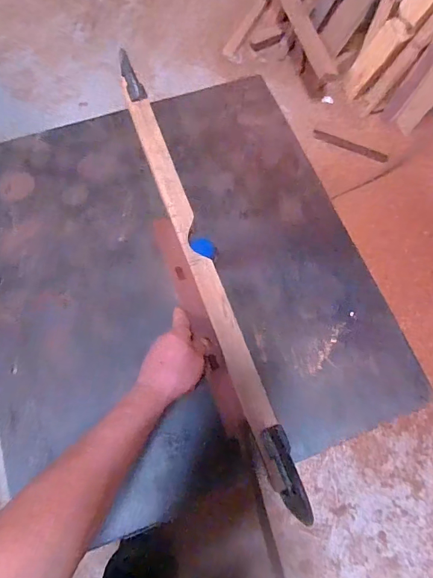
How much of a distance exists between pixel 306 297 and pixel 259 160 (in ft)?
0.838

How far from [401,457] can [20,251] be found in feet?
4.008

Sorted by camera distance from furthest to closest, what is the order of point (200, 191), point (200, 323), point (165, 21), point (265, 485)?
point (165, 21) → point (200, 191) → point (200, 323) → point (265, 485)

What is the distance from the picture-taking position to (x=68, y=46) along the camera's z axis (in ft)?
6.137

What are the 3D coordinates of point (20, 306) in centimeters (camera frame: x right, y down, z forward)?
(-28.3, 2.5, 57.2)

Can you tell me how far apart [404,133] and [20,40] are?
1.807 m

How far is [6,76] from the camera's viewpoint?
1.770 m

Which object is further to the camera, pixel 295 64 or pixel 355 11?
pixel 295 64

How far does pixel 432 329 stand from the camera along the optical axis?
1.339 meters

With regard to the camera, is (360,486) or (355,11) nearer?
(360,486)

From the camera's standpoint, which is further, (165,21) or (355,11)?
(165,21)

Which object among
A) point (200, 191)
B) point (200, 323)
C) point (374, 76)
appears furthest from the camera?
point (374, 76)

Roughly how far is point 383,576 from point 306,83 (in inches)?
72.03

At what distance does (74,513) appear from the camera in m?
0.337

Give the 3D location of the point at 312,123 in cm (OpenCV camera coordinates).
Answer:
(43.9, -75.5, 178.7)

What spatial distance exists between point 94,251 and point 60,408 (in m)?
0.231

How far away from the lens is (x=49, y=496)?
0.339 metres

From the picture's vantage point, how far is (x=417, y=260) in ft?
4.982

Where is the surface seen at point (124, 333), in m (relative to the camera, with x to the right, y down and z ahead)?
(-0.136, 0.066, 0.584)

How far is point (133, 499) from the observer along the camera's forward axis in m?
0.481

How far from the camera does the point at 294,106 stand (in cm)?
178.5

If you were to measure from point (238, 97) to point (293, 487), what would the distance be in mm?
633

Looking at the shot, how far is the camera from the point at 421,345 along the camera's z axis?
1.325 metres
